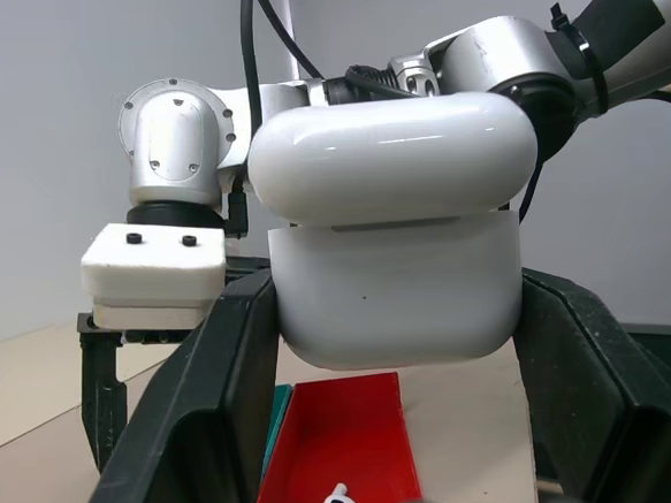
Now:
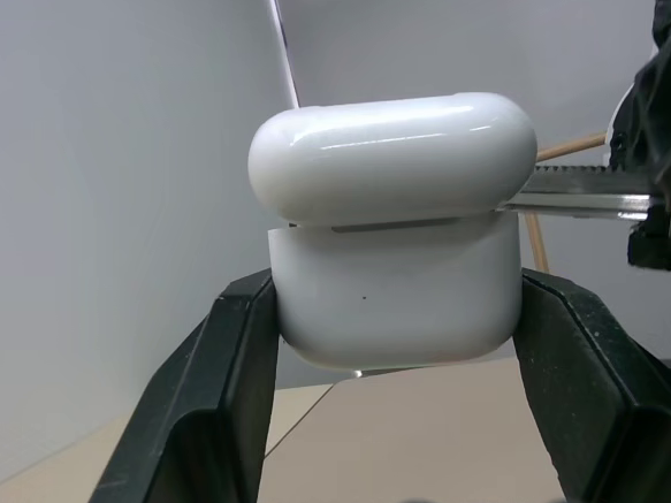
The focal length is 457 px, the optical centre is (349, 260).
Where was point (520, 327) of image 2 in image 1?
on the gripper
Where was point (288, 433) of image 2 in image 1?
hidden
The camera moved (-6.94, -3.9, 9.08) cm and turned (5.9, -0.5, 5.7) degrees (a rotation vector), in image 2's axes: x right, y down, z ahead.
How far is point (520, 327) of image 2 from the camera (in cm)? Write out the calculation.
In image 1: it moves with the camera, so can't triangulate
Depth ≈ 9.1 cm
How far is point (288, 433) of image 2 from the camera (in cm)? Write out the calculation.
In image 1: hidden, so can't triangulate
Depth ≈ 54.2 cm
